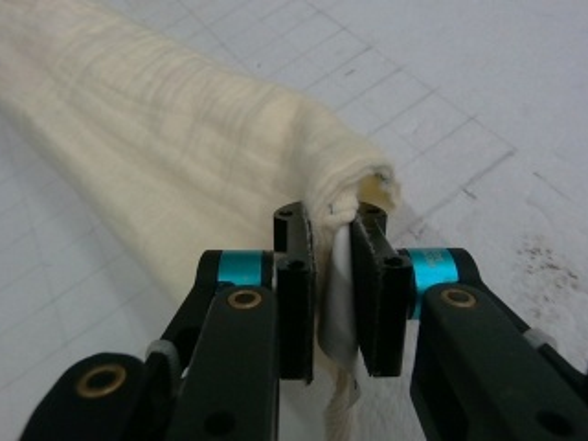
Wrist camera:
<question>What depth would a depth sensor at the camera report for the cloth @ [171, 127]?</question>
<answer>approximately 16.2 centimeters</answer>
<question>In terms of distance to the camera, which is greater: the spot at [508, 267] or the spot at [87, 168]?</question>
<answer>the spot at [87, 168]</answer>
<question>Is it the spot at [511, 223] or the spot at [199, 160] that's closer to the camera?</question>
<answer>the spot at [511, 223]</answer>
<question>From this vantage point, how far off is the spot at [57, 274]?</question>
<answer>approximately 15.3 centimeters</answer>
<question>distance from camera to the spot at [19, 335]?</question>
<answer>approximately 14.3 centimeters</answer>
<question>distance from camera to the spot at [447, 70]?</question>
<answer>approximately 16.1 centimeters</answer>
